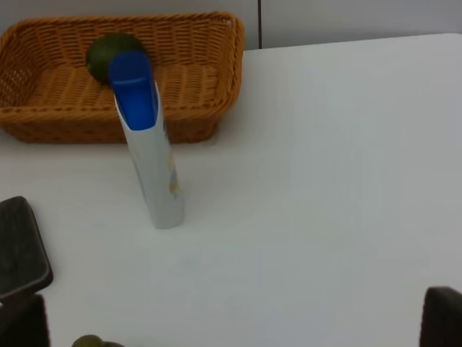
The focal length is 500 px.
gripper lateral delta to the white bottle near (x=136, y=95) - 5.5 centimetres left
